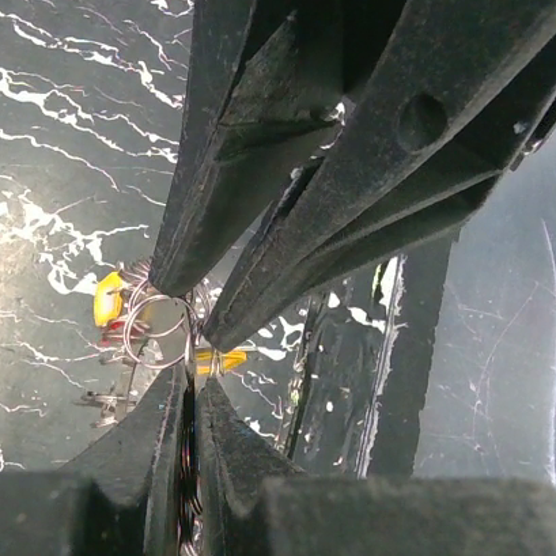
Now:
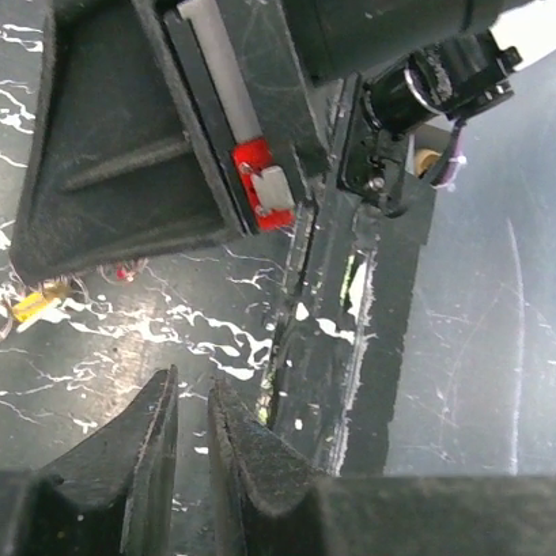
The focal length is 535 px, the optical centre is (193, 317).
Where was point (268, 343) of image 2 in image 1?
[300, 327]
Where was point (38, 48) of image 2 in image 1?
[94, 57]
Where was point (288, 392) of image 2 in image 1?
[320, 374]
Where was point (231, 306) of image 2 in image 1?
hidden
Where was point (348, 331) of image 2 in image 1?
[379, 320]
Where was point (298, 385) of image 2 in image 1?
[329, 369]
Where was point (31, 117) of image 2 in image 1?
[87, 116]
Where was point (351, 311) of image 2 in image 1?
[382, 302]
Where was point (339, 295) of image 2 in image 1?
[370, 286]
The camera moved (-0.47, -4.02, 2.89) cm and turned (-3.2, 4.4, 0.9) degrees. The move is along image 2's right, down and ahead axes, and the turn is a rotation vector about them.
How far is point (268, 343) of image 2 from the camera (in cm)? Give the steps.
Match in image 1: (300, 327)
Lens distortion: small
Without the rotation = (300, 327) rotated by (3.2, -4.4, -0.9) degrees = (258, 296)
Disparity in y = 296 − 343 = -47 px
Pixels from centre = 296 − 317 = -21 px
Depth = (focal length × move down − pixels from centre × move ahead) ÷ disparity = (535 × (-4.02) − (-21) × 2.89) ÷ (-47) = (-2150.7 − (-60.69)) ÷ (-47) = -2090.01 ÷ (-47) = 44.5 cm
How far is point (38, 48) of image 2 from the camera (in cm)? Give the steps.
Match in image 1: (94, 57)
Lens distortion: small
Without the rotation = (94, 57) rotated by (3.2, -4.4, -0.9) degrees = (43, 16)
Disparity in y = 16 − 48 = -32 px
Pixels from centre = 16 − 317 = -301 px
Depth = (focal length × move down − pixels from centre × move ahead) ÷ disparity = (535 × (-4.02) − (-301) × 2.89) ÷ (-32) = (-2150.7 − (-869.89)) ÷ (-32) = -1280.81 ÷ (-32) = 40.0 cm
